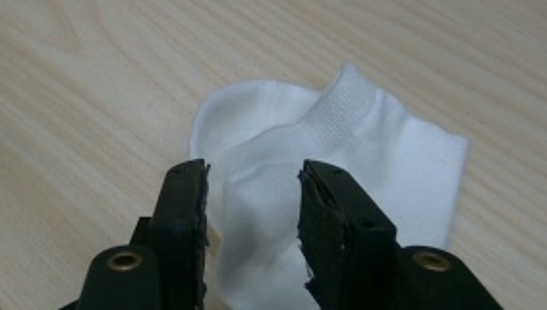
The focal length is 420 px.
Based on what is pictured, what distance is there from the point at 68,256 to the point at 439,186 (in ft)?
0.428

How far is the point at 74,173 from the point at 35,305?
0.156 feet

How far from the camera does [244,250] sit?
0.129 metres

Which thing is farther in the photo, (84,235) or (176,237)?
(84,235)

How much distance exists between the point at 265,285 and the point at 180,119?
7.4 cm

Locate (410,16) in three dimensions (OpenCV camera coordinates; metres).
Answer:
(0.065, -0.067, 0.216)

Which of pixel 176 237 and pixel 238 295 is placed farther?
pixel 238 295

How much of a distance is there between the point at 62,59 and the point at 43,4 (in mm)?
33

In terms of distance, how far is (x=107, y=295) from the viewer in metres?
0.058

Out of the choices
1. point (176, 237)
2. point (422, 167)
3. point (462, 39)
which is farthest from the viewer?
point (462, 39)

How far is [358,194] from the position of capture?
8.5 centimetres

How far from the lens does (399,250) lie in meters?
0.073

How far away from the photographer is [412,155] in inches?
6.21

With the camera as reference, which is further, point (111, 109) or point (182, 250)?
point (111, 109)

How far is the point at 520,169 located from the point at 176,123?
0.143 m

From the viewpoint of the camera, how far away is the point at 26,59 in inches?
6.50

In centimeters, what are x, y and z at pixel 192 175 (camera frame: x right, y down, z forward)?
(-1.8, 0.5, 9.1)

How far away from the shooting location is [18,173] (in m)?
0.144

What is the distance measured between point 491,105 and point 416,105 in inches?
1.39

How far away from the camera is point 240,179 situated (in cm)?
13.3

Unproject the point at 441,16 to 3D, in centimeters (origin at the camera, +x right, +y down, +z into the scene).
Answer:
(8.1, -6.7, 21.9)

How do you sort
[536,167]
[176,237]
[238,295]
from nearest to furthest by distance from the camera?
[176,237] → [238,295] → [536,167]

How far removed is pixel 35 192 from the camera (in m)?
0.142
